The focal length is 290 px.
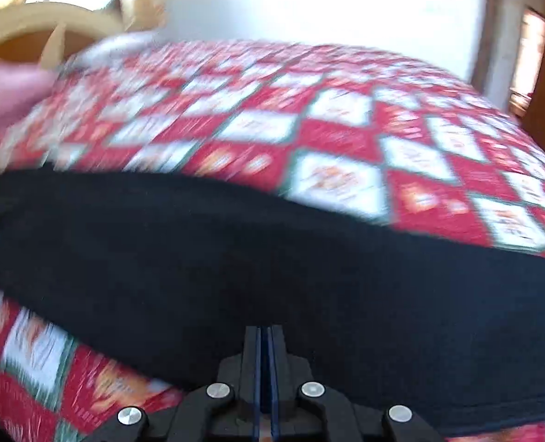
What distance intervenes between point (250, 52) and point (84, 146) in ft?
2.424

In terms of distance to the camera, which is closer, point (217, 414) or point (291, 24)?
point (217, 414)

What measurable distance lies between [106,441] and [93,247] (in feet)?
0.568

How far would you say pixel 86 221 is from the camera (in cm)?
20.4

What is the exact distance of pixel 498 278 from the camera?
0.157 m

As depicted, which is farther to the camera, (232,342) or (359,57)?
(359,57)

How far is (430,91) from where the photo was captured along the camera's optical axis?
1.995ft

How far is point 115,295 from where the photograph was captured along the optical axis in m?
0.157

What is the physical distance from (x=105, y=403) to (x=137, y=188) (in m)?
0.176

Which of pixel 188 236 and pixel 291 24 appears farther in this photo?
pixel 291 24

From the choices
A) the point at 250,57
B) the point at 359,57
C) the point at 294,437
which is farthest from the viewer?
the point at 359,57

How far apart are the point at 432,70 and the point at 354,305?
1147 millimetres

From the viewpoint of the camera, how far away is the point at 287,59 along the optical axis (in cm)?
74.5

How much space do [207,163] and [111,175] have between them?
9.8 centimetres

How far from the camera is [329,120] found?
369 millimetres

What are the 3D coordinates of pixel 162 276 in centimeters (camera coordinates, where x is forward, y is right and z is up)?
(16.6, -6.9, -3.4)

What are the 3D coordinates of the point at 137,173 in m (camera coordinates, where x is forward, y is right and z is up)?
(0.249, -0.128, 0.048)

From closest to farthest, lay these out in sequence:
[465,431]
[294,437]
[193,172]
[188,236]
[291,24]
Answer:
[294,437] < [465,431] < [188,236] < [193,172] < [291,24]

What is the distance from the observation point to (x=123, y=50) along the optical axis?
1091 millimetres

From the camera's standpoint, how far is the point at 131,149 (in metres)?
0.321

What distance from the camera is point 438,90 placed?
638mm

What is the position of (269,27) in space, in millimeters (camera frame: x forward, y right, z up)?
(1951, -6, 1617)

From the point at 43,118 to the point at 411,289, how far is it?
0.803m
